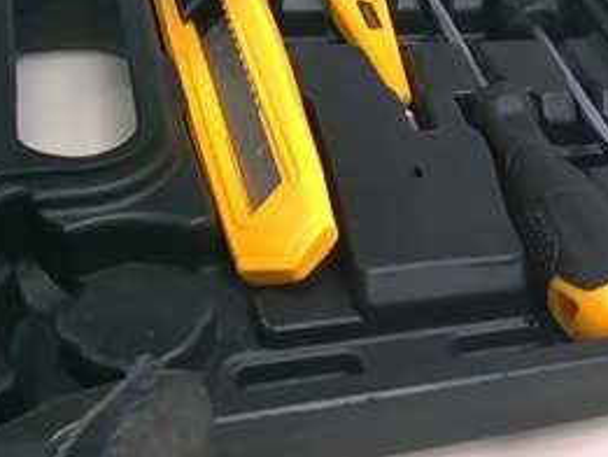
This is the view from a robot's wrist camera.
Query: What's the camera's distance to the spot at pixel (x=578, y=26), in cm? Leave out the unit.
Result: 29
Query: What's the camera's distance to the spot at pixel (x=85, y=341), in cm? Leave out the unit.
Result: 19
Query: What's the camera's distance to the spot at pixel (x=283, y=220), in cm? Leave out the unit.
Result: 21
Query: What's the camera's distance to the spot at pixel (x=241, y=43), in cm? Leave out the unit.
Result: 25
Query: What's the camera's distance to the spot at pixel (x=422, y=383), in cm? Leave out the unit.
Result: 17
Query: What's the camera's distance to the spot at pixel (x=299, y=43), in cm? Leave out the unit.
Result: 29
